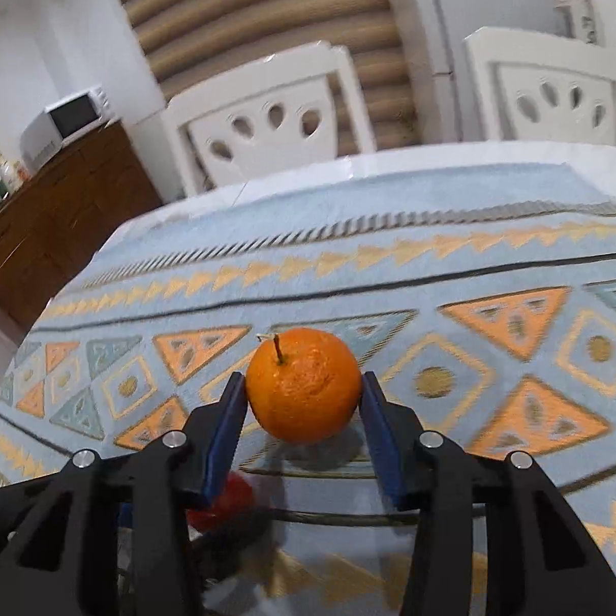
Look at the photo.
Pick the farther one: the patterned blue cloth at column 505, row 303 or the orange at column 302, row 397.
The patterned blue cloth
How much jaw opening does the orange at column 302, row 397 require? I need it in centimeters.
4.2 centimeters
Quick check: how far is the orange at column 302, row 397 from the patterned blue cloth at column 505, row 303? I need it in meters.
0.128 meters
